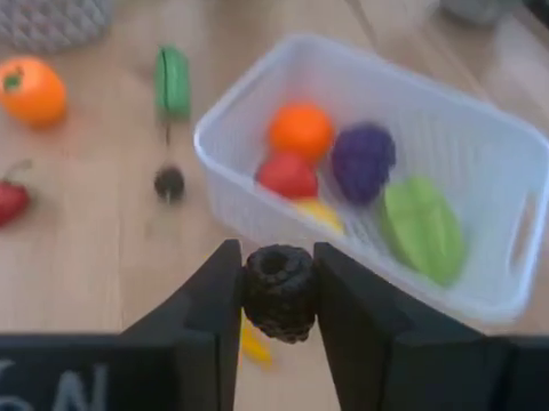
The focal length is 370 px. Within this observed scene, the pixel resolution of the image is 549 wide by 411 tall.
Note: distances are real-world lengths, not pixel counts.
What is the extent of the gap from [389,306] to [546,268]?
0.303m

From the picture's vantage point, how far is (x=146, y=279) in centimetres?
25.6

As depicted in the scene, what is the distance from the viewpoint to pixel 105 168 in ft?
0.989

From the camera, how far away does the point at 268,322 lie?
93 millimetres

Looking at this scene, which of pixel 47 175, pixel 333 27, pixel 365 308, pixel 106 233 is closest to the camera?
pixel 365 308

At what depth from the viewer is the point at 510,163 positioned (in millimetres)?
269

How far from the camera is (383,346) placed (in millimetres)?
66

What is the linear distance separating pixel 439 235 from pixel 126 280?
0.219m

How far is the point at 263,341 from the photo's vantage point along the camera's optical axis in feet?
0.800

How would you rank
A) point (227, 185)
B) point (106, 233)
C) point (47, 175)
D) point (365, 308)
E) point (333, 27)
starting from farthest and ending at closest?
1. point (333, 27)
2. point (47, 175)
3. point (106, 233)
4. point (227, 185)
5. point (365, 308)

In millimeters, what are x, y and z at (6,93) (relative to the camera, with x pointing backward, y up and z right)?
(-277, 91, -217)

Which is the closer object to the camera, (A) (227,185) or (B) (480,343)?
(B) (480,343)

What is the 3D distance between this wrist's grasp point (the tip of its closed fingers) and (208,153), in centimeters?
14.8

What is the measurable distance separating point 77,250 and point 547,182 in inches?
12.29

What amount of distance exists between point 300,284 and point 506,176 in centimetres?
24.2

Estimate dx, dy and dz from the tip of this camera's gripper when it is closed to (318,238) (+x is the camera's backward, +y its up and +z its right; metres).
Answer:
(-0.102, -0.001, 0.024)

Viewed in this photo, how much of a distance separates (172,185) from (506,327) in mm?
263

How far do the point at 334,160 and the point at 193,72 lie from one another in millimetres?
186

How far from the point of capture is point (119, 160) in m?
0.307

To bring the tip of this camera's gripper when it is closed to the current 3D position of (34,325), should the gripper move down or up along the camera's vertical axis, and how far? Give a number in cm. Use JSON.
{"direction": "down", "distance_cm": 6.2}

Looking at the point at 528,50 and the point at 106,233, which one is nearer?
the point at 106,233

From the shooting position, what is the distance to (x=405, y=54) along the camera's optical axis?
0.436 metres

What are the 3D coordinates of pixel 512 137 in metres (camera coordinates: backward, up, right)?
(-0.262, 0.046, 0.160)

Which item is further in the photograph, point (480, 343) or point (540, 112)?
point (540, 112)

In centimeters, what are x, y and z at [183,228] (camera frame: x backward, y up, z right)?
(-28.1, -1.8, -7.1)

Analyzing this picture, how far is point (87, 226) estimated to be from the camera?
271mm

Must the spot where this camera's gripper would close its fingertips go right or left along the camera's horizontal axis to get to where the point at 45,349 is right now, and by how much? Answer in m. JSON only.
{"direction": "left", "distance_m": 0.021}
